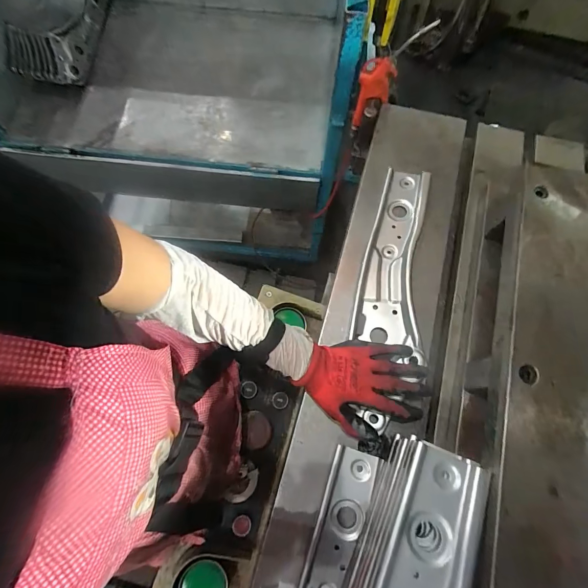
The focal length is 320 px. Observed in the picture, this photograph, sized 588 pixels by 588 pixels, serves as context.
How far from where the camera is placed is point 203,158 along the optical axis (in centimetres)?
93.1

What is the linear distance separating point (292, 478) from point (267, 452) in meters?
0.144

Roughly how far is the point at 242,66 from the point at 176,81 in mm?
214

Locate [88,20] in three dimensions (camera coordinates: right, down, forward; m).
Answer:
(-0.658, -0.874, 1.030)

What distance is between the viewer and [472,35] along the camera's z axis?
1.862m

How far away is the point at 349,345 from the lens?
461 mm

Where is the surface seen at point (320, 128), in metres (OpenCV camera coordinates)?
(0.081, -0.500, 0.974)

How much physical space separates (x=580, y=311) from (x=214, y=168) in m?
0.878

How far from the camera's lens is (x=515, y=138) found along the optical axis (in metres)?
0.616

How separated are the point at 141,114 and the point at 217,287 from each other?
0.883 meters

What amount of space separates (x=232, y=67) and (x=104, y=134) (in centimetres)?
45.7

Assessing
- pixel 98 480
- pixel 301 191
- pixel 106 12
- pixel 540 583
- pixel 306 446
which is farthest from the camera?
pixel 106 12

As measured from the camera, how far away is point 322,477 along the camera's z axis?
433mm

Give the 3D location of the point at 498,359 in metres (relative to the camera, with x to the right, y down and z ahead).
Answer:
(0.243, 0.077, 0.382)

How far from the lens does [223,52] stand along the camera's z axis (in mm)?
1056

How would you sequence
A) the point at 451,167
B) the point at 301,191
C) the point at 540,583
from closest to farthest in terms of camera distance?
the point at 540,583 < the point at 451,167 < the point at 301,191

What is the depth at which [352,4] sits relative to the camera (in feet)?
1.797

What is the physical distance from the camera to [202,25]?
106.8 centimetres

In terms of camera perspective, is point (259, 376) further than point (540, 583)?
Yes

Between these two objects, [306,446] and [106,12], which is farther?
[106,12]

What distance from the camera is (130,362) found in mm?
240

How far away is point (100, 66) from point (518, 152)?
47.39 inches
